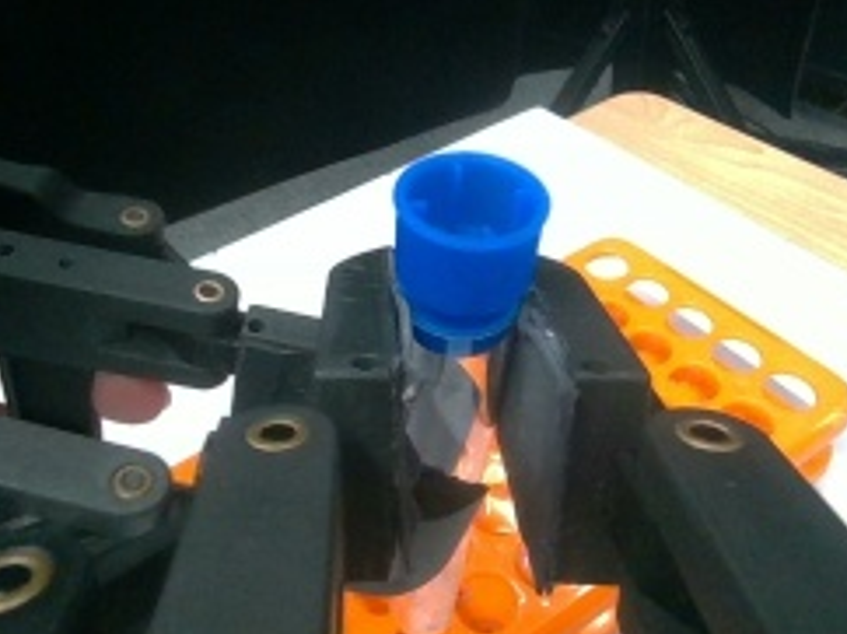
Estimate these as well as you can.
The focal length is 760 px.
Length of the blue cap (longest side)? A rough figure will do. approx. 2 centimeters
